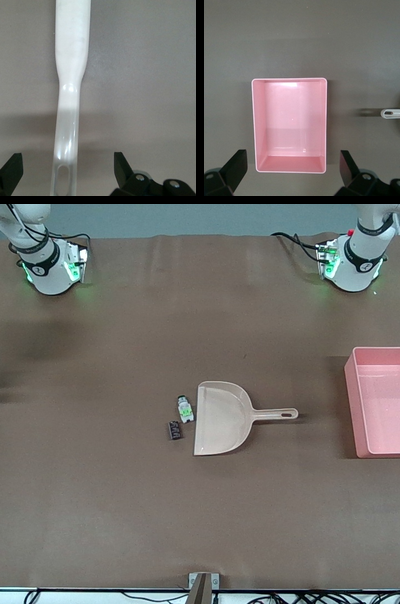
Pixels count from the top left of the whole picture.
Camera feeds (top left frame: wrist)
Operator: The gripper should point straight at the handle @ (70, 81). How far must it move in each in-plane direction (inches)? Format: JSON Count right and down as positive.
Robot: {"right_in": 0.1, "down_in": -3.0}
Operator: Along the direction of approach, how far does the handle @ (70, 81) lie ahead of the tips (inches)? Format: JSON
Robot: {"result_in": 0.9}
